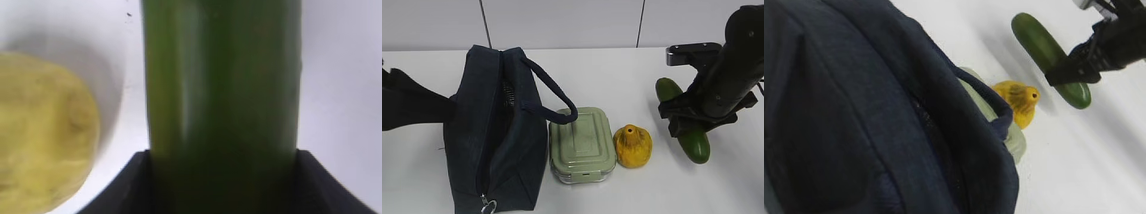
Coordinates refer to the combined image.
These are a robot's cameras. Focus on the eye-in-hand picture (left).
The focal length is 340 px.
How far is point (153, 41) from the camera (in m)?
0.09
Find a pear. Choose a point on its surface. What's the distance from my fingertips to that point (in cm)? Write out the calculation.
Where the fingertips would meet: at (221, 170), depth ≈ 12.1 cm
Pear: at (41, 140), depth ≈ 13.1 cm
Forward = object depth - fingertip depth = 13.1 - 12.1 = 1.0 cm
Right of the fingertips ≈ -6.8 cm
Down from the fingertips ≈ -1.0 cm
Total distance = sqrt(forward^2 + right^2 + down^2) = sqrt(1.0^2 + (-6.8)^2 + (-1.0)^2) = 6.9 cm
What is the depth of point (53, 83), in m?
0.14
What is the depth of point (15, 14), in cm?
17.6
